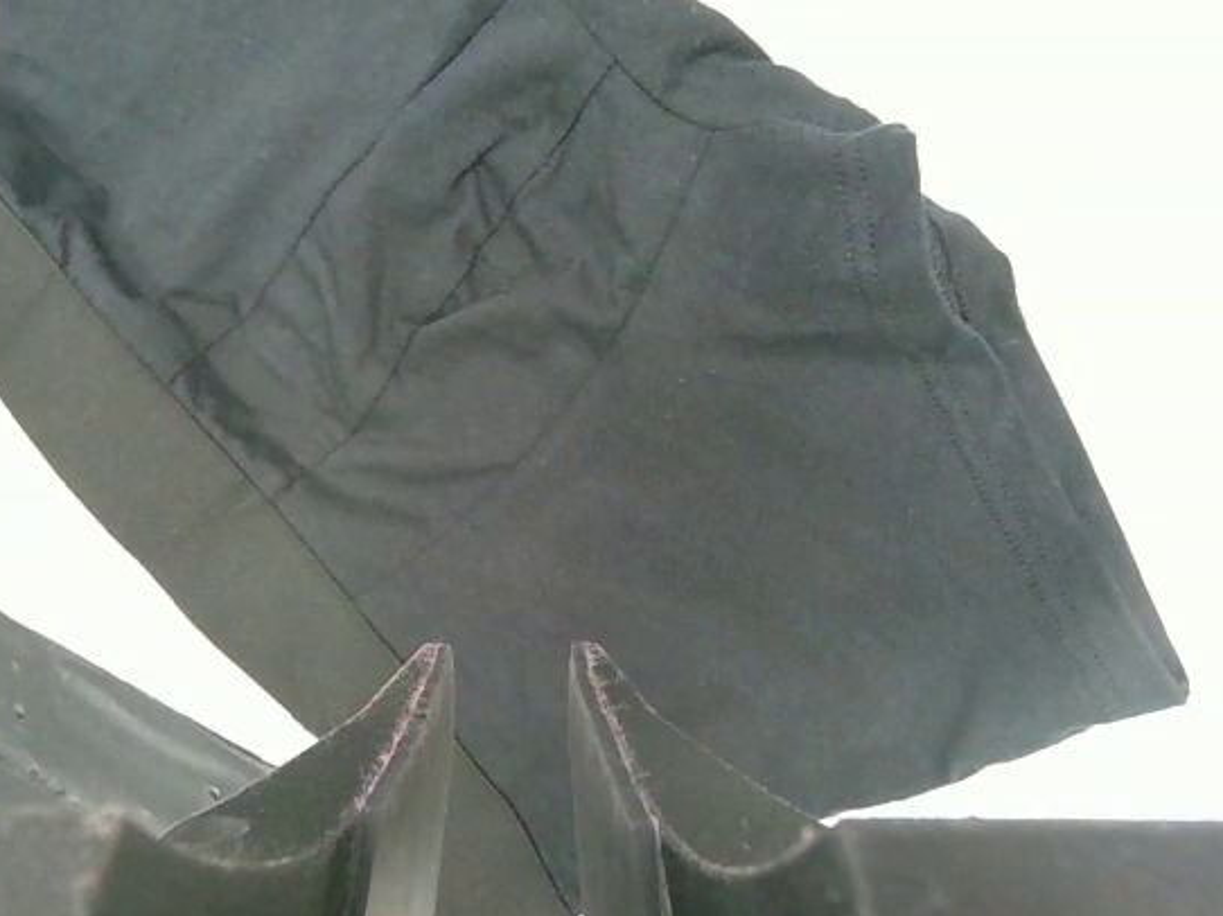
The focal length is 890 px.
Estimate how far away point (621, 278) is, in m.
0.23
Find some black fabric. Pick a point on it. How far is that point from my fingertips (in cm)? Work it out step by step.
Where the fingertips would meet: pixel (509, 665), depth ≈ 14.9 cm
Black fabric: pixel (565, 316), depth ≈ 23.2 cm
Ahead = object depth - fingertip depth = 23.2 - 14.9 = 8.3 cm
Right of the fingertips ≈ 1.4 cm
Down from the fingertips ≈ -8.0 cm
Total distance = sqrt(ahead^2 + right^2 + down^2) = sqrt(8.3^2 + 1.4^2 + (-8.0)^2) = 11.6 cm
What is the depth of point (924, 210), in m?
0.20
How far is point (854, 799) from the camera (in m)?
0.24
